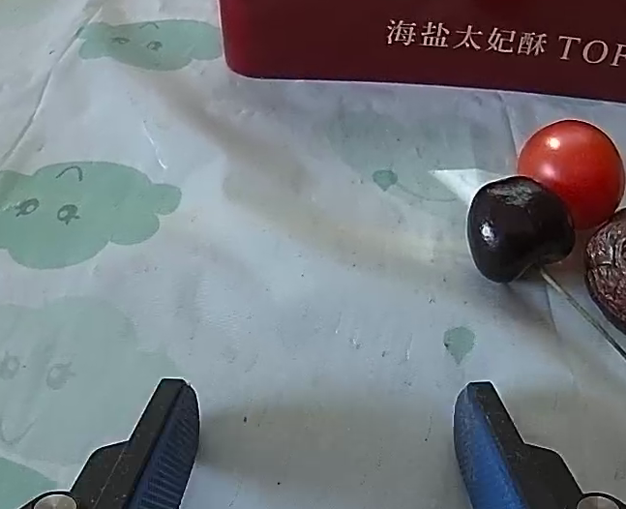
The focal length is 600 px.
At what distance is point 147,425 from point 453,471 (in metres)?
0.063

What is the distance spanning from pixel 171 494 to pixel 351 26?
6.07 inches

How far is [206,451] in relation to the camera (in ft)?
0.399

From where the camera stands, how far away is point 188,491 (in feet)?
0.381

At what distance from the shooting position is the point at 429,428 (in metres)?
0.124

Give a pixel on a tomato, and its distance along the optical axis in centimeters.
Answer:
[575,169], 14.5 centimeters

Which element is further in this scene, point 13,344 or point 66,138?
point 66,138

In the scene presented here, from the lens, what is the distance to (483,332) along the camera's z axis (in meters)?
0.140

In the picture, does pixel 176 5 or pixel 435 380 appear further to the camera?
pixel 176 5

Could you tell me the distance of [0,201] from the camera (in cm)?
17.0

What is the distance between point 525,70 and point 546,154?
63mm

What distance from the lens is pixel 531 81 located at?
0.654 ft

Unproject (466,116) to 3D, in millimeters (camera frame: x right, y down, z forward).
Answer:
(52, -46, 192)

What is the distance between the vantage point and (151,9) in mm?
244

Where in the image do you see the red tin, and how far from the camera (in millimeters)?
(505, 48), 190 millimeters

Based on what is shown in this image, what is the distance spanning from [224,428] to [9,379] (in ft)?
0.185

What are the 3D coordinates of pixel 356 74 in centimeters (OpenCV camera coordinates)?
(1.5, -6.3, 20.3)

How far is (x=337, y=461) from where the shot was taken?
0.120 metres

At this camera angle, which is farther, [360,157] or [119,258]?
[360,157]
